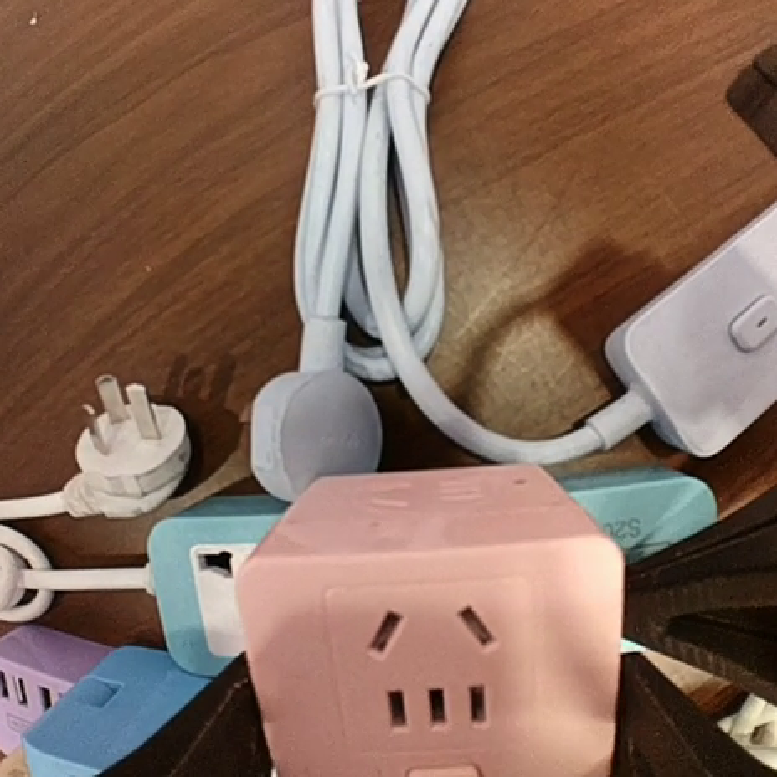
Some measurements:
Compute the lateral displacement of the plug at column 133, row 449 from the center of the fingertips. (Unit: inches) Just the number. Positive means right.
-3.5
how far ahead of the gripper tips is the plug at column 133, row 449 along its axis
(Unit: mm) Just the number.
62
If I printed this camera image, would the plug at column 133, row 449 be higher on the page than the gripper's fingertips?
yes
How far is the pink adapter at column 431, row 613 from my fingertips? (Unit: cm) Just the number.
2.5
